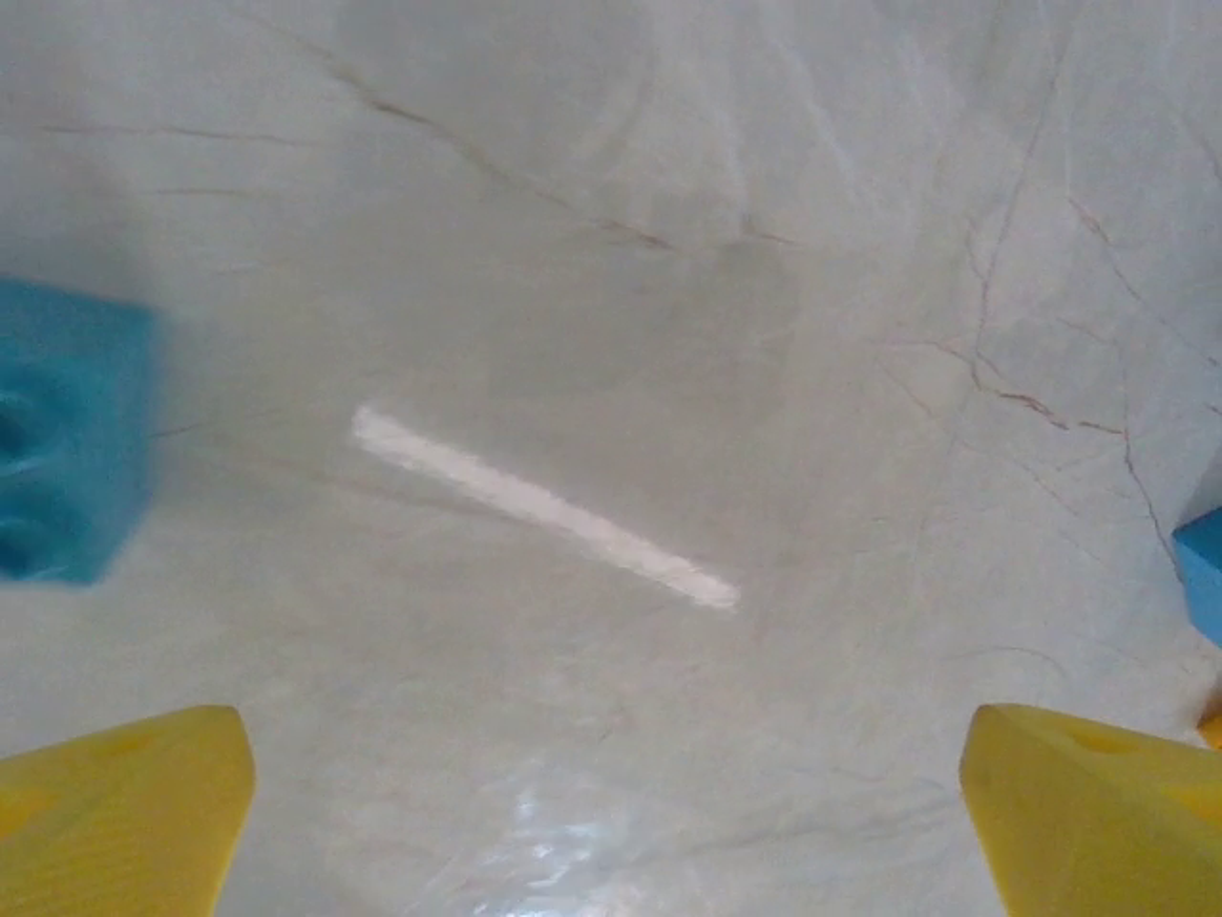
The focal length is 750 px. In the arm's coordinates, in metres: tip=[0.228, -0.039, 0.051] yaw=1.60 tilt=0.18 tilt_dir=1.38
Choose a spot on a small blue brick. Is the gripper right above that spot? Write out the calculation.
Small blue brick: pixel (79, 354)
Spot straight below the gripper: (563, 561)
Offset right in the image ≈ -0.056 m
Offset up in the image ≈ 0.047 m
Image right, in the arm's axes = (cos(yaw), sin(yaw)) = (cos(1.60), sin(1.60)) = (-0.029, 1.000)
Image up, in the arm's axes = (-sin(yaw), cos(yaw)) = (-1.000, -0.029)
Move = offset right × image right + offset up × image up = -0.056 × (-0.029, 1.000) + 0.047 × (-1.000, -0.029) = (-0.045, -0.057) m
Target = tip + move = (0.228, -0.039) + (-0.045, -0.057) = (0.183, -0.096) m
Distance to move = √((-0.045)² + (-0.057)²) = 0.073 m
Lined up (within 0.02 m)? 0.073 ≥ 0.02, so no
